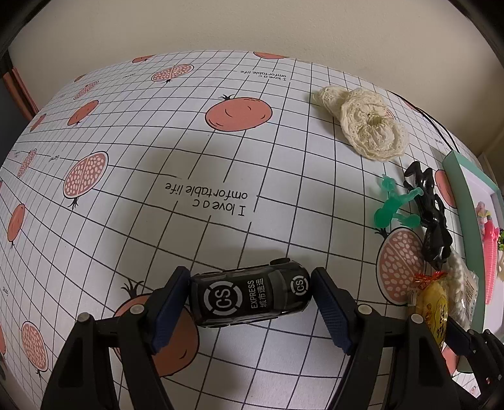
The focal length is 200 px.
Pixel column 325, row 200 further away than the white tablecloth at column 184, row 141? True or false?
false
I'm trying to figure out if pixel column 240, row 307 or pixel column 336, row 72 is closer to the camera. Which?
pixel column 240, row 307
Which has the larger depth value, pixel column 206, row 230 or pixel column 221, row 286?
pixel column 206, row 230
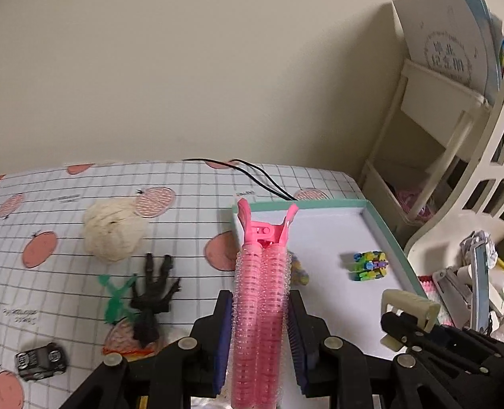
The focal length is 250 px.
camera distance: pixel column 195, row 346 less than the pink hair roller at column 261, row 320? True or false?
true
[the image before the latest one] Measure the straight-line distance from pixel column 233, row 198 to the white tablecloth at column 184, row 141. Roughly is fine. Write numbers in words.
seventy-nine millimetres
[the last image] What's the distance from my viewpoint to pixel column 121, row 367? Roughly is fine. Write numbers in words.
fifty-eight millimetres
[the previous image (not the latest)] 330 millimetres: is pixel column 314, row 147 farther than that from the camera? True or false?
false
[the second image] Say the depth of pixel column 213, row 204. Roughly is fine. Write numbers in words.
three hundred sixty-seven millimetres
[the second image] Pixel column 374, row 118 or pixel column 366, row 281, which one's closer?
pixel column 366, row 281
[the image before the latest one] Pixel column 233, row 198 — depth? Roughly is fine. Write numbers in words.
one hundred forty-seven millimetres
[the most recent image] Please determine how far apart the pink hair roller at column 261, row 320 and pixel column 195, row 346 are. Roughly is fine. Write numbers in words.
thirty-eight millimetres
